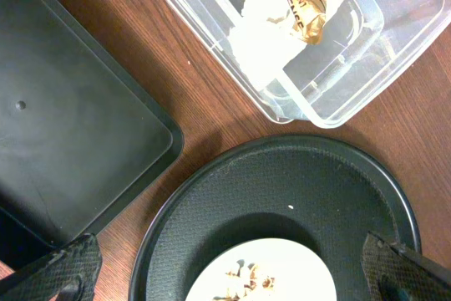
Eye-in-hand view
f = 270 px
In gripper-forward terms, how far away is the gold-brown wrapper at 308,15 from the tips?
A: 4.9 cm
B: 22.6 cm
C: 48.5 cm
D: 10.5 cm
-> B
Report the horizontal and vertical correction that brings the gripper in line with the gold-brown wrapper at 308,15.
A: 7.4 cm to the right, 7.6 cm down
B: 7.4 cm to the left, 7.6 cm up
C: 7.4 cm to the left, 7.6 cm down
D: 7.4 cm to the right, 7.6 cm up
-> D
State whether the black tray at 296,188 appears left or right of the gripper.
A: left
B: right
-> B
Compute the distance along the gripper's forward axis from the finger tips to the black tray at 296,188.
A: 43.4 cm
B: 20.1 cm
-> B
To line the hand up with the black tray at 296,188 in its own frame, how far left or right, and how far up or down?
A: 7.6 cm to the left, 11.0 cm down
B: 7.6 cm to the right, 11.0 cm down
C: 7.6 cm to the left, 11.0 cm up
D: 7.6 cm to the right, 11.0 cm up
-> B
